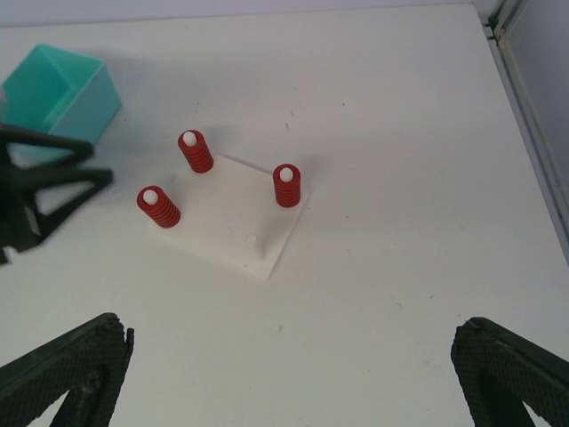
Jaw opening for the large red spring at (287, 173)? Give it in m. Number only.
0.028
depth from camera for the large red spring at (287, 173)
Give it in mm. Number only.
374
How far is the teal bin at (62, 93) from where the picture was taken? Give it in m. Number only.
0.510
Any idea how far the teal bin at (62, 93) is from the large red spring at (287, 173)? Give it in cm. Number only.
38.4
